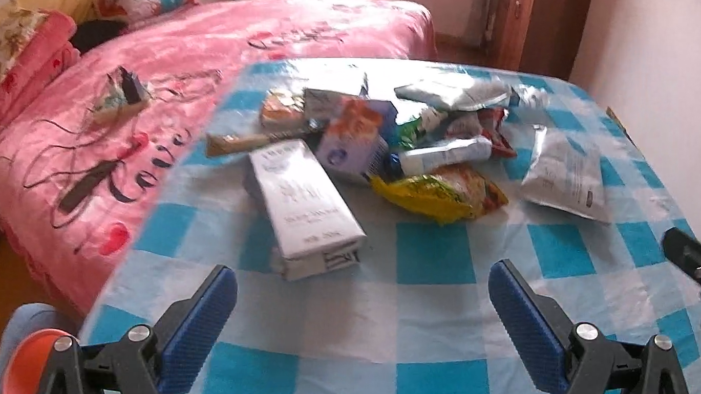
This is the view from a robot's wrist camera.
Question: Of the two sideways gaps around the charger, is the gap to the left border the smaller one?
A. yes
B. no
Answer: A

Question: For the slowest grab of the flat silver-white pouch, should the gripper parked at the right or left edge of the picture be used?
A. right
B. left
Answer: B

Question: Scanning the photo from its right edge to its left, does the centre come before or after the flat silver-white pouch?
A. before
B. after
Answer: B

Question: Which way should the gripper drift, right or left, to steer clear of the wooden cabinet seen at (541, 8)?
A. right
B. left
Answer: B

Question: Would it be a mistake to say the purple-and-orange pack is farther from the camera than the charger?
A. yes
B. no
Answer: A

